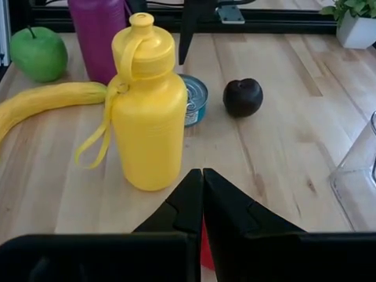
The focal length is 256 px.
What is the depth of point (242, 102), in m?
0.360
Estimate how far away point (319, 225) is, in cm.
29.0
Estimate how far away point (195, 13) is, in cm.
22.8
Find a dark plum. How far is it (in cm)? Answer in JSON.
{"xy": [242, 97], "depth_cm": 35.7}
